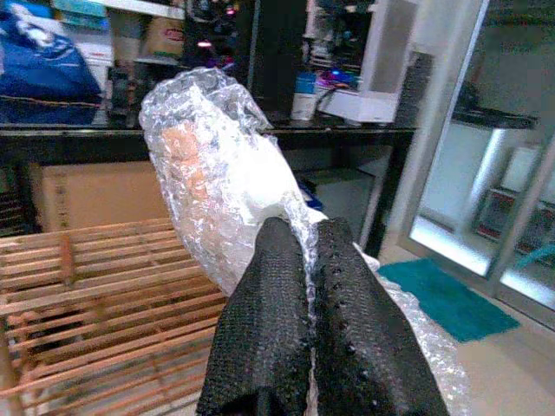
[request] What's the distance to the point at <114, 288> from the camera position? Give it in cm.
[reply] 65.7 cm from the camera.
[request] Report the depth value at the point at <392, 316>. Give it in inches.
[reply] Depth: 2.4 in.
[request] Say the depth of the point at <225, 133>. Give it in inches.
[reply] 4.4 in.
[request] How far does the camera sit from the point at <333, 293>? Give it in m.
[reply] The depth is 0.065 m.
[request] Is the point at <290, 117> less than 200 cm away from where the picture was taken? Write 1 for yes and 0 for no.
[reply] 1
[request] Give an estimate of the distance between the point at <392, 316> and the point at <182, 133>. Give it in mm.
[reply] Roughly 87 mm in a straight line.
